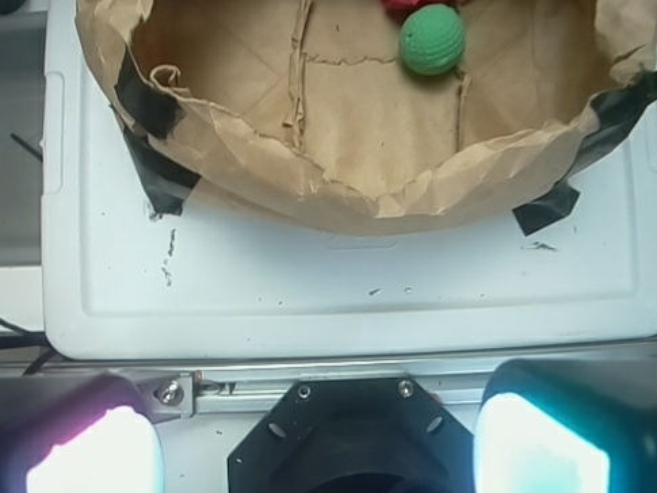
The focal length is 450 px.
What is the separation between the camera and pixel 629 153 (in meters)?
0.31

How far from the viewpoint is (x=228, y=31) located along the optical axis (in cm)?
28.4

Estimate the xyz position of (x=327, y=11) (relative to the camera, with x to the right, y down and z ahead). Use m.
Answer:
(0.000, -0.155, 0.290)

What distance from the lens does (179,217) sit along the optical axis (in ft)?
0.97

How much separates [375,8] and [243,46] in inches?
3.58

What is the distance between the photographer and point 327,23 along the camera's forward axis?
0.29 m

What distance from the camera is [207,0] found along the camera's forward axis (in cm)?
28.4

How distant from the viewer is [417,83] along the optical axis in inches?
11.42

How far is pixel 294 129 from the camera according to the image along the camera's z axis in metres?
0.28

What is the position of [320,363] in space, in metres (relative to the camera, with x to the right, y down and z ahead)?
(-0.005, 0.077, 0.295)

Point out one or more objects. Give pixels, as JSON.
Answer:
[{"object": "green ball", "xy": [432, 38]}]

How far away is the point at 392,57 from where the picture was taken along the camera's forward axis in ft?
0.95
